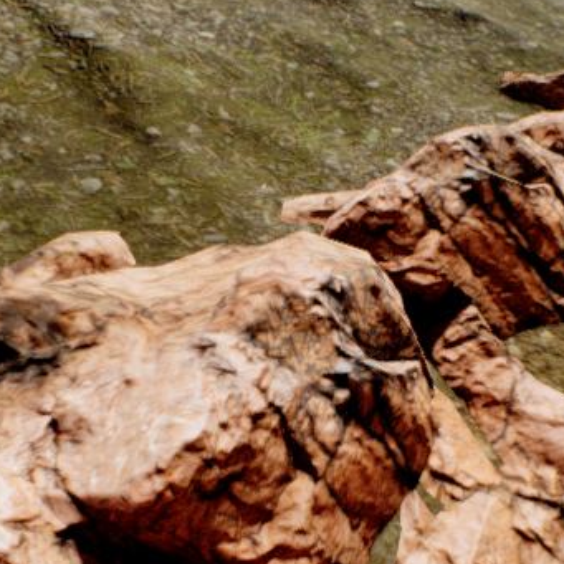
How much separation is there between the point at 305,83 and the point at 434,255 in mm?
25318

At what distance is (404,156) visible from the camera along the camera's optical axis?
4059 centimetres

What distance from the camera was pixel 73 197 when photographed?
31.4m

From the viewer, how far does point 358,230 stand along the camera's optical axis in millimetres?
28050

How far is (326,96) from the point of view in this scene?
45.8m

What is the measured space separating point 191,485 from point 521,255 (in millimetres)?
22243

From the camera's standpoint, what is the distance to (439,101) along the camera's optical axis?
155ft

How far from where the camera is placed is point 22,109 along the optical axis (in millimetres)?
35949

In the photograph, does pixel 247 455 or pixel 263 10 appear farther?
pixel 263 10

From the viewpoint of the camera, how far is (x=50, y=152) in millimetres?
33668

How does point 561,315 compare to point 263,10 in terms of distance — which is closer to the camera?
point 561,315

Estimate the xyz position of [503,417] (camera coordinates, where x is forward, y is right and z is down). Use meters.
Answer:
(23.16, 10.18, 6.27)

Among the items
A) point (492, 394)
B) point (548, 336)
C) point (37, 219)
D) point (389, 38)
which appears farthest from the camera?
point (389, 38)

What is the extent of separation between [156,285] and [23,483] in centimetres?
1104

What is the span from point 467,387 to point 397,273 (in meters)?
6.76

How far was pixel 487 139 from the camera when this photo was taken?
31839 millimetres

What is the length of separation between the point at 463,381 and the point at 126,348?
1558 cm

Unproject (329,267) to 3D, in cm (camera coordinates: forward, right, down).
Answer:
(2205, 200, -48)

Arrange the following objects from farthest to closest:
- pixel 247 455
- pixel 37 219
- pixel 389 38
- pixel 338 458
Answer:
pixel 389 38 → pixel 37 219 → pixel 338 458 → pixel 247 455

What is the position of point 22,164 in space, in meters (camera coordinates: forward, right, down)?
(32.57, -14.83, -6.41)

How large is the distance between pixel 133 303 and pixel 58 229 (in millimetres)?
9493

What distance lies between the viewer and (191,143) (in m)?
36.8

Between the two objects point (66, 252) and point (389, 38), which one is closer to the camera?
point (66, 252)
